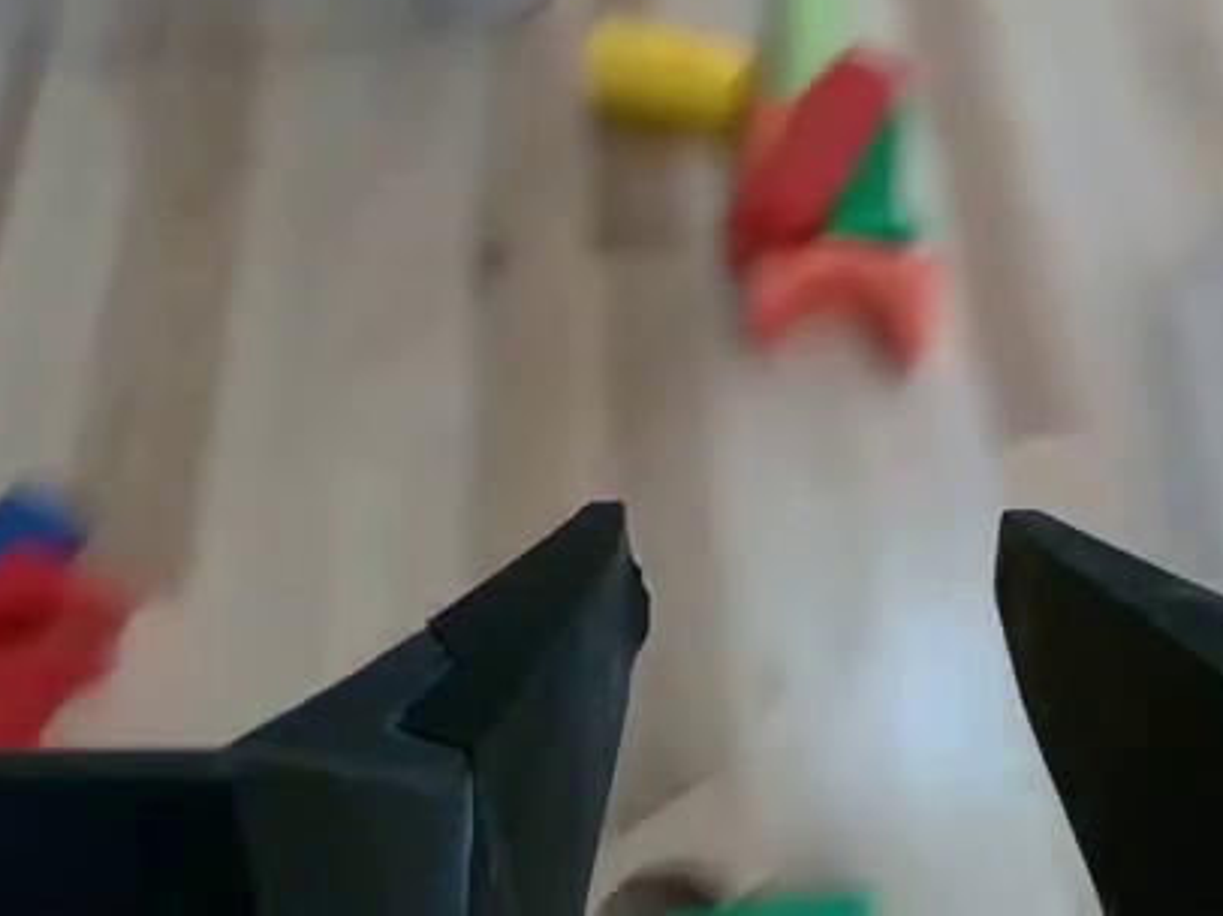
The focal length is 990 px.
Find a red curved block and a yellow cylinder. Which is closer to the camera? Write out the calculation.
Red curved block: at (857, 281), depth ≈ 32.6 cm
Yellow cylinder: at (670, 76), depth ≈ 36.4 cm
Depths: 32.6 < 36.4
Closer: red curved block
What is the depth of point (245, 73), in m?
0.394
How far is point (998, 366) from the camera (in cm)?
34.1
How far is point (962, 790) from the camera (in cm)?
28.6
